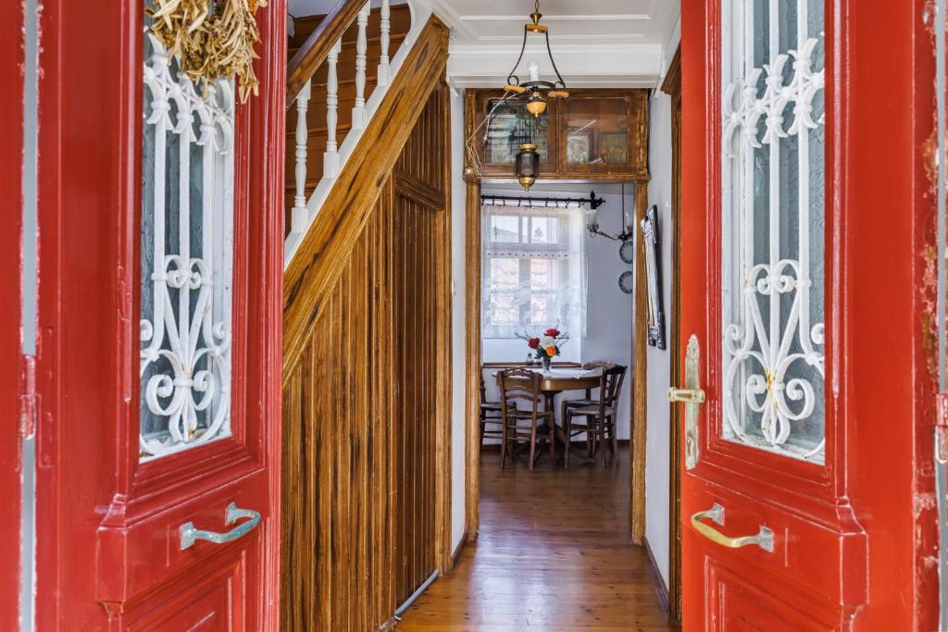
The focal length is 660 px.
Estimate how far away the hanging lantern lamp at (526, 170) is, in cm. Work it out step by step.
Opposite edges: (527, 143), (527, 191)
Real span ~ 25.0 cm
Apparent span = 191 - 143 = 48 px
Distance = focal length * real span / apparent span = 660 * 25.0 / 48 = 343.8 cm
